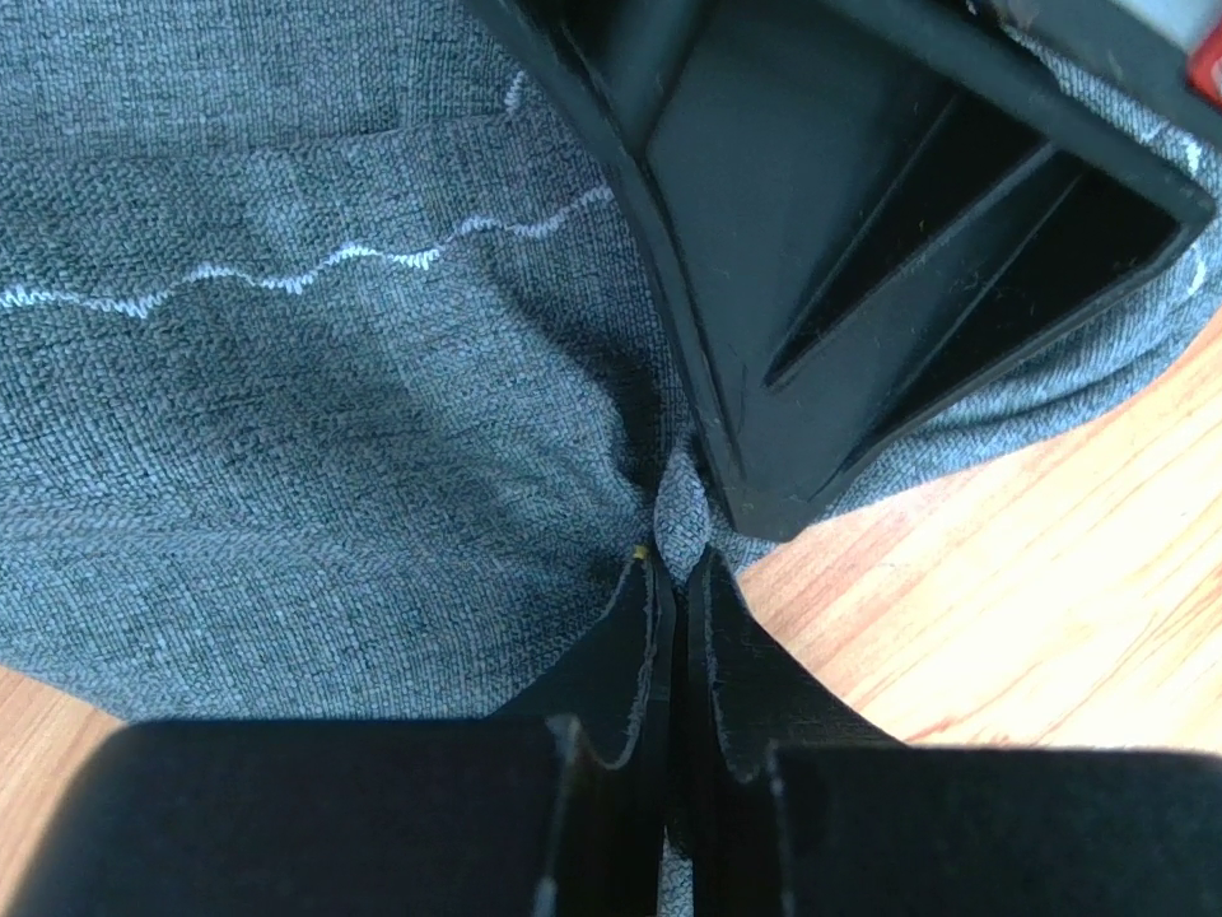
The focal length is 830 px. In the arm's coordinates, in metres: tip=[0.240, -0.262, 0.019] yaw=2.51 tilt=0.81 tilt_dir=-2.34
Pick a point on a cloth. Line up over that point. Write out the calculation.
Cloth: at (276, 456)
Where the gripper would land: (679, 566)
Offset right in the picture ≈ -0.068 m
Offset up in the picture ≈ 0.021 m
Picture right, in the arm's axes = (cos(yaw), sin(yaw)) = (cos(2.51), sin(2.51)) = (-0.807, 0.590)
Picture up, in the arm's axes = (-sin(yaw), cos(yaw)) = (-0.590, -0.807)
Move = offset right × picture right + offset up × picture up = -0.068 × (-0.807, 0.590) + 0.021 × (-0.590, -0.807) = (0.042, -0.057) m
Target = tip + move = (0.240, -0.262) + (0.042, -0.057) = (0.282, -0.319) m
Distance to move = √(0.042² + (-0.057)²) = 0.071 m
Lined up before moving (within 0.02 m)? 0.071 ≥ 0.02, so no
